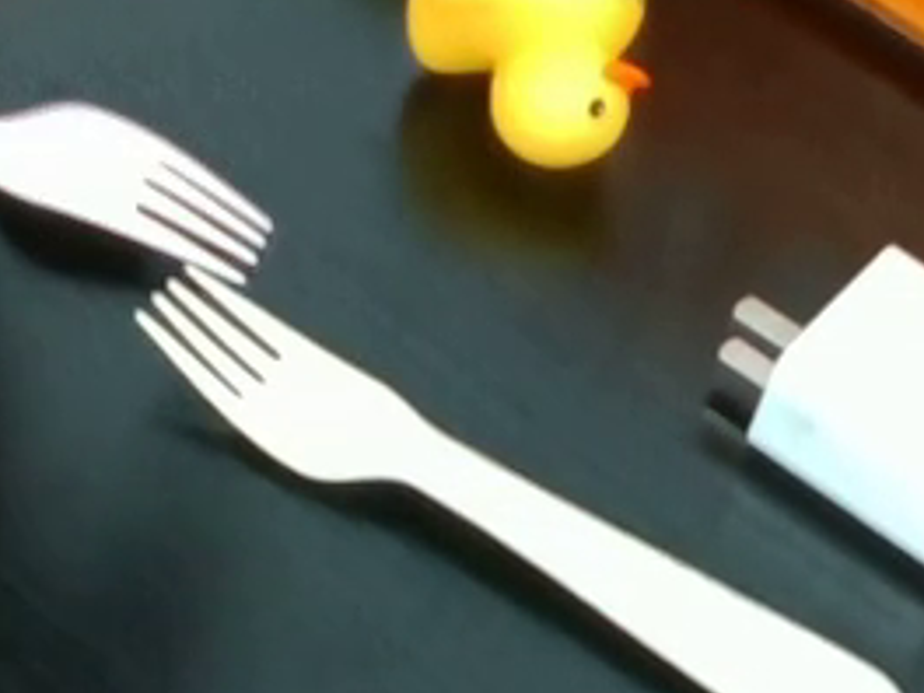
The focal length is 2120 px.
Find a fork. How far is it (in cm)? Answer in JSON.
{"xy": [313, 411], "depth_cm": 40.6}
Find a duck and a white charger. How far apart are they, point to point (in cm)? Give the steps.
Duck: at (530, 8), depth ~ 44.1 cm
White charger: at (918, 411), depth ~ 40.6 cm
Gap across the image ~ 11.5 cm
Depth gap = 44.1 - 40.6 = 3.5 cm
Straight-line distance = sqrt(gap across the image**2 + depth gap**2) = sqrt(11.5**2 + 3.5**2) = 12.0 cm
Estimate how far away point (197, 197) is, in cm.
43.1
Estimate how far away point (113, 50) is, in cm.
44.8
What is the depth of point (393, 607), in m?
0.389
